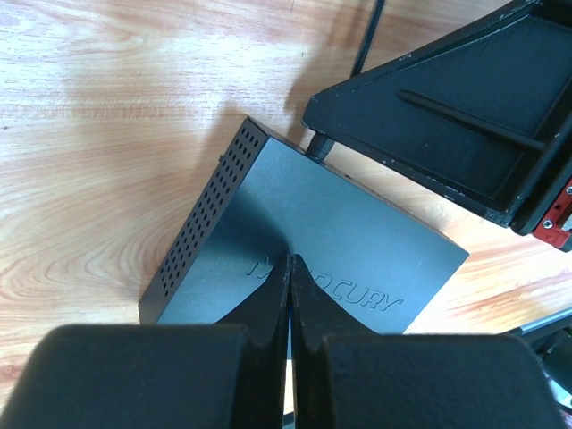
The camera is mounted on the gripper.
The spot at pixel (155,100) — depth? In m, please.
Approximately 0.120 metres.

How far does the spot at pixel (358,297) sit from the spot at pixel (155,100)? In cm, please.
They're about 13.4 centimetres apart.

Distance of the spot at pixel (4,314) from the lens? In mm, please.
Close to 136 millimetres.

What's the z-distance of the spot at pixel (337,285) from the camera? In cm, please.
Roughly 17.2 centimetres from the viewpoint.

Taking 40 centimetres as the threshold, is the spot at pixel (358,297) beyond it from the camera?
nope

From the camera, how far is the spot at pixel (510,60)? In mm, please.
Depth: 102 millimetres.

